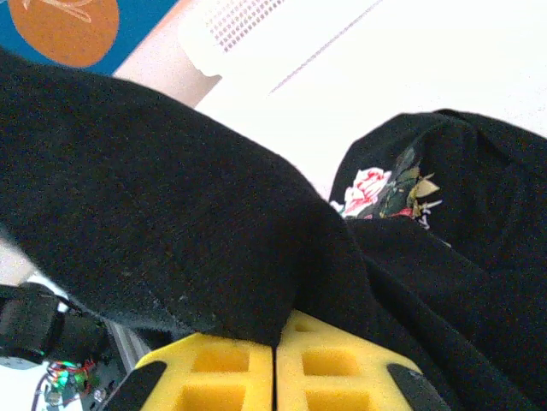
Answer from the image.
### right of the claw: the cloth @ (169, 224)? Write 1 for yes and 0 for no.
0

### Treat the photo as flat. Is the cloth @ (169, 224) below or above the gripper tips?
above

